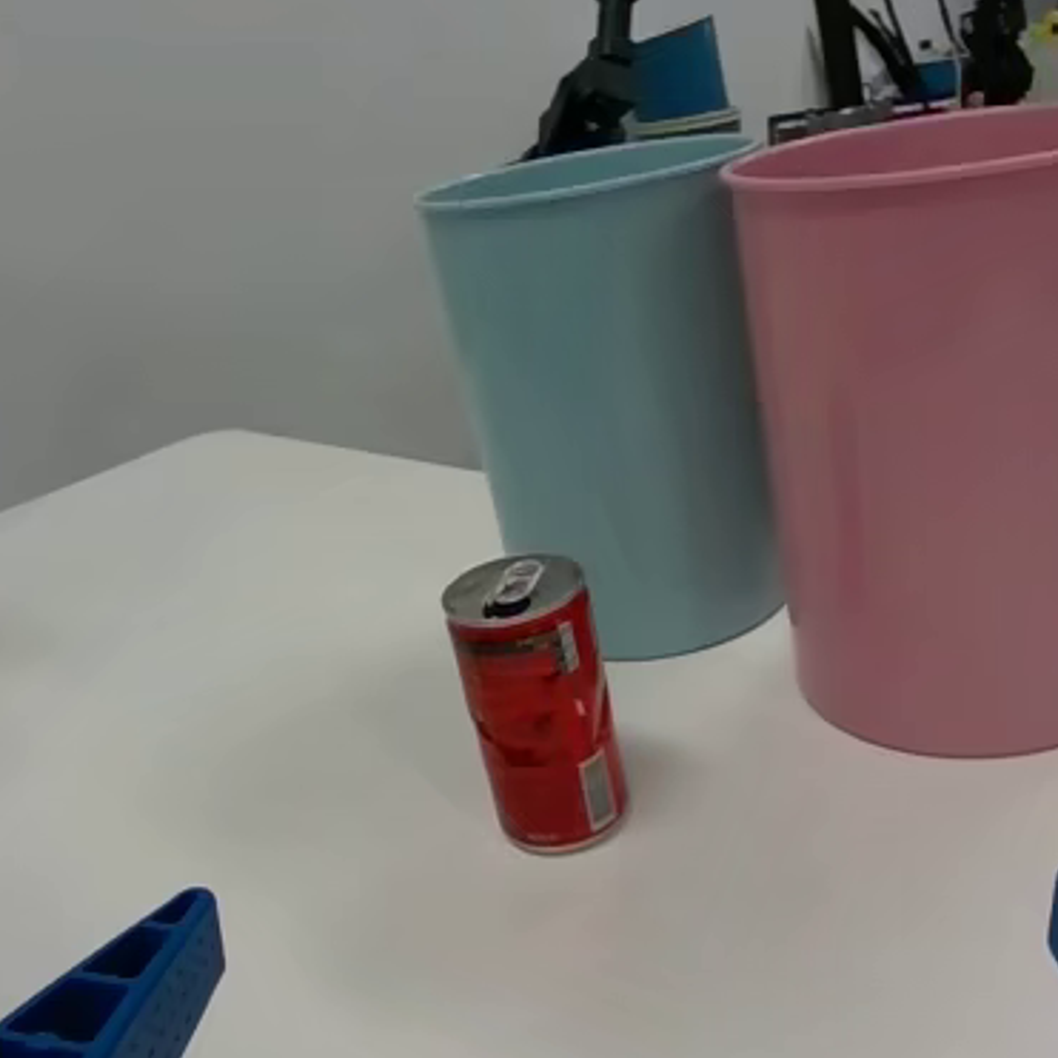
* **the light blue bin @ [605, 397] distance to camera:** 49cm
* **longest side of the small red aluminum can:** 11cm
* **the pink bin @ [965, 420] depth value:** 37cm
